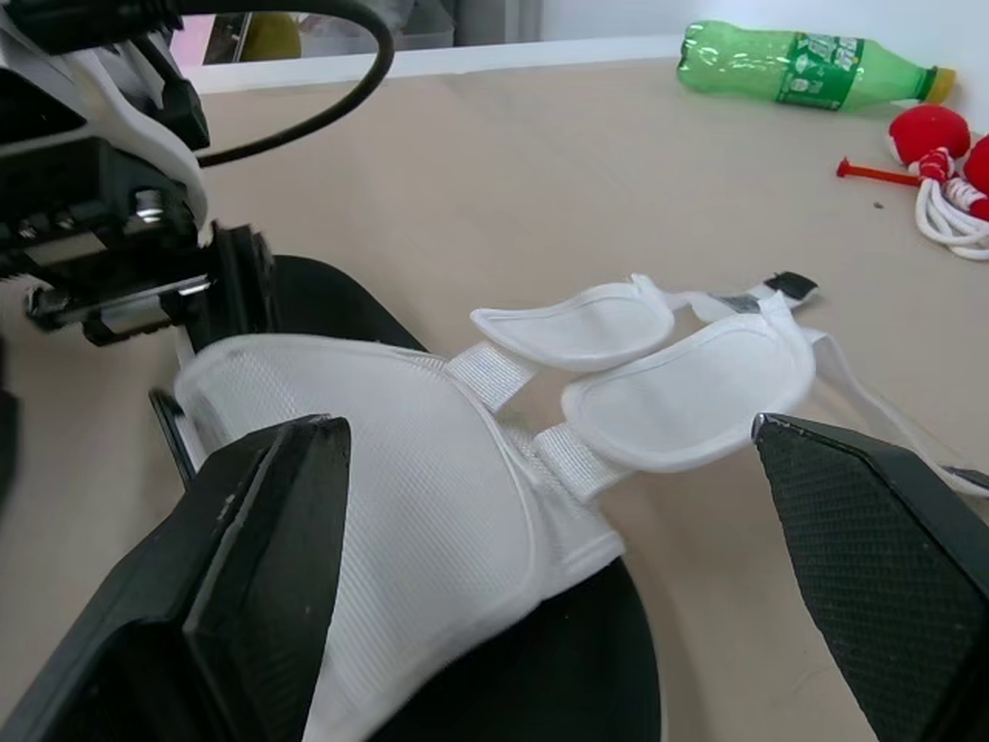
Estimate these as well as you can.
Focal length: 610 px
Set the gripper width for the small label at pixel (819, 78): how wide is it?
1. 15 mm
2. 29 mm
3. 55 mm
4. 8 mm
3.
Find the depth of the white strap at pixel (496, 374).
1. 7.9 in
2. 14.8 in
1.
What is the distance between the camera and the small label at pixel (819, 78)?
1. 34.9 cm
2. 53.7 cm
2.
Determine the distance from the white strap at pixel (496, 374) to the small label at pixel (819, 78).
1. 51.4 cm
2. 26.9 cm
1.
